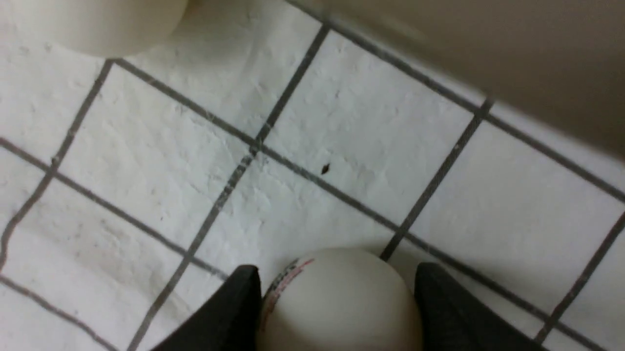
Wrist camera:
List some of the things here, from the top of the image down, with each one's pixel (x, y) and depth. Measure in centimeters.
- beige plastic object: [105, 28]; 10.0 cm
- white round object: [338, 299]; 9.2 cm

